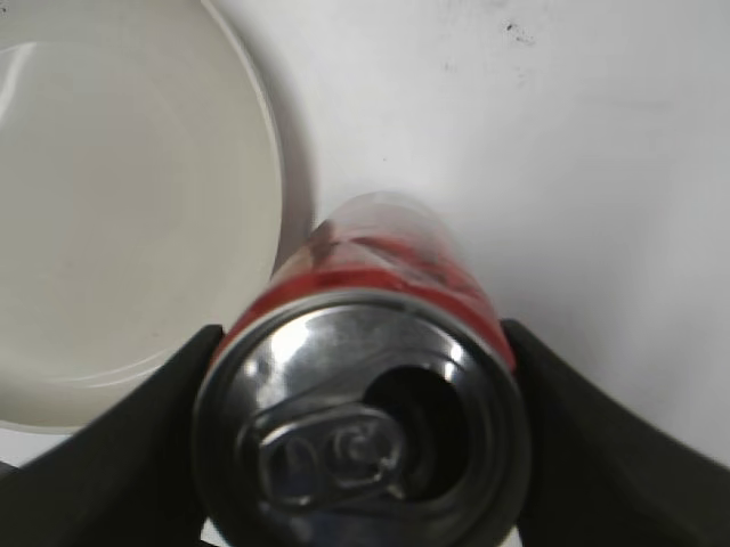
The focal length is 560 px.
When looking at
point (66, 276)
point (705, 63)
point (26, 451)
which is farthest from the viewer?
point (26, 451)

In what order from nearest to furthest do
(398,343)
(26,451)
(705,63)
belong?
(398,343) → (705,63) → (26,451)

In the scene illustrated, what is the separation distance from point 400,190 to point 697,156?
120 mm

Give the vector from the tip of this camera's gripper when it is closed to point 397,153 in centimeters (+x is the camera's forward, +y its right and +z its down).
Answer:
(11.7, 1.4, -6.8)

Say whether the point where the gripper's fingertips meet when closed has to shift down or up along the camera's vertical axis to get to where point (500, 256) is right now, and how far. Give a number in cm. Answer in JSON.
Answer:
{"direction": "up", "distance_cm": 2.4}

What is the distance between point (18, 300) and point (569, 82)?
10.19 inches

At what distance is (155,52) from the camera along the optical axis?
9.23 inches

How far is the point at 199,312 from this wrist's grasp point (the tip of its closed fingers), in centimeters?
14.7

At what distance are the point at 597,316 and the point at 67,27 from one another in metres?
0.255

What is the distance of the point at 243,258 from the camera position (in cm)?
23.8

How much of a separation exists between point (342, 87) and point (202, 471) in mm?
182

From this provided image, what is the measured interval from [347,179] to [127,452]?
0.588 ft

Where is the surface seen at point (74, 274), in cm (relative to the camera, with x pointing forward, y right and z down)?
(25.4, -13.2, 1.0)

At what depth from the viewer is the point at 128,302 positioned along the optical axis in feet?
0.836

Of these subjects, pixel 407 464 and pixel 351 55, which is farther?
pixel 351 55

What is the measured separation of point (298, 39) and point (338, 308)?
18.0 cm

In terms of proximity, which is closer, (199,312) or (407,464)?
(407,464)

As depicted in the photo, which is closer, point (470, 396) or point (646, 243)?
point (470, 396)

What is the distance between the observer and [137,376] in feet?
0.829

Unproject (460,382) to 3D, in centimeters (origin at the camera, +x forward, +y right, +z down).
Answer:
(8.6, 1.4, 2.0)

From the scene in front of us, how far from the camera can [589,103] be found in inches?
8.97

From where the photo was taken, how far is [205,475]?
8.7cm

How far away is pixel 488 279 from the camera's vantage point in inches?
9.58

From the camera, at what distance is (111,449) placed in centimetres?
7.5

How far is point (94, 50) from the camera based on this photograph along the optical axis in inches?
9.34

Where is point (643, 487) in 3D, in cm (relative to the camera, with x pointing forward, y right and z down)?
(6.5, 3.2, 2.7)

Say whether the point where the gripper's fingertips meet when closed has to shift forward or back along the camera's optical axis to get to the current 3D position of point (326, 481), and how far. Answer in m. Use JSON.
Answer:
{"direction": "back", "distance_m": 0.036}
